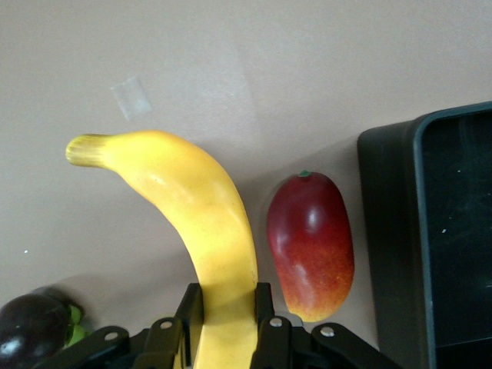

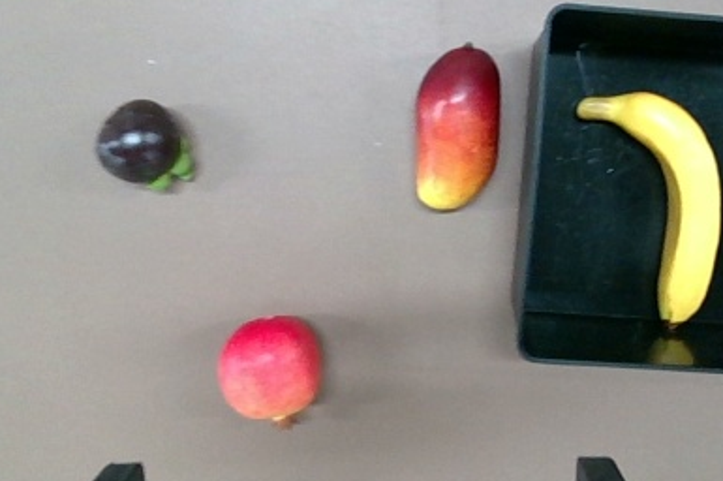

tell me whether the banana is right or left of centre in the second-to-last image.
left

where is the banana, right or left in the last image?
right

